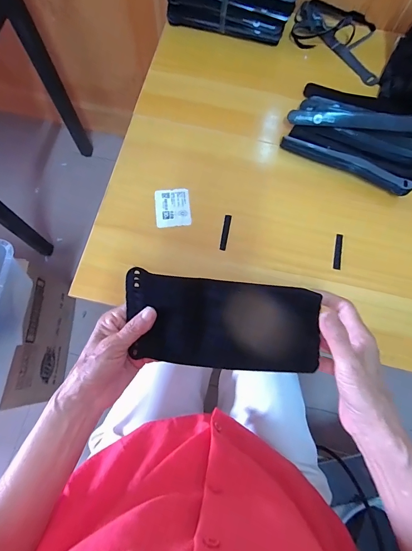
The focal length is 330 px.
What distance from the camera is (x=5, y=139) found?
0.930 metres

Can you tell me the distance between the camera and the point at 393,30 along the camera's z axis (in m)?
0.573

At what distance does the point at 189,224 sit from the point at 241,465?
0.990 feet

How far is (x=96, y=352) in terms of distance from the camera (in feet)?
1.056

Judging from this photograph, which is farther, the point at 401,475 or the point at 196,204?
the point at 196,204

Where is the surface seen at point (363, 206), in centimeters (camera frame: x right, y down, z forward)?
(23.4, -10.4, 48.4)

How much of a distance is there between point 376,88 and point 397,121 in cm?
12.6

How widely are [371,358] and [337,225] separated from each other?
9.14 inches

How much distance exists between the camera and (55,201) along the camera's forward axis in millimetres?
1100

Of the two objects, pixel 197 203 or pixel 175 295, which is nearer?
pixel 175 295

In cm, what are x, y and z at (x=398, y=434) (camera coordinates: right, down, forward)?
(15.9, 13.0, 28.2)

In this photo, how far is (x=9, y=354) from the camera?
0.587 metres

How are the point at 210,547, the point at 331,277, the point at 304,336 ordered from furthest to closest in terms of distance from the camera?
1. the point at 331,277
2. the point at 304,336
3. the point at 210,547

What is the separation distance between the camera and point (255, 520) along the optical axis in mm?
296

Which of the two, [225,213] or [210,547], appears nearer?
[210,547]

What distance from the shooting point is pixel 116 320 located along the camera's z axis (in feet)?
1.128

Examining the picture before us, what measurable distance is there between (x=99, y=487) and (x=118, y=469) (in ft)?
0.082

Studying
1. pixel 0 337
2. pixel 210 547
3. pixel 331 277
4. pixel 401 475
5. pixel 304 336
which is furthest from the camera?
pixel 0 337

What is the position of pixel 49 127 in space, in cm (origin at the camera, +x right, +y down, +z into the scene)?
(-52.8, -49.8, 108.9)

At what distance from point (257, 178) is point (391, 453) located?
369mm

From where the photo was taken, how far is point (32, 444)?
314 millimetres

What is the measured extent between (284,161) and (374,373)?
32.8 cm

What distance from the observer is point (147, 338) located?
0.337m
